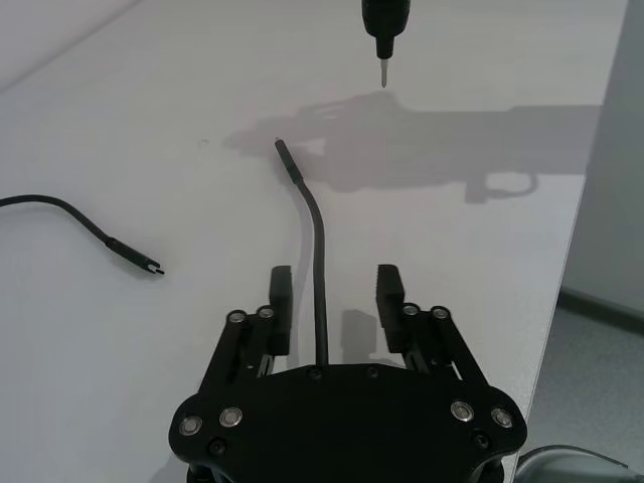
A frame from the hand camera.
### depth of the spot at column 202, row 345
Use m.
0.191

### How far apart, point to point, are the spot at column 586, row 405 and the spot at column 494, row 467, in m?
0.961

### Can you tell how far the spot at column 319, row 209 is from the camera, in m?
0.243

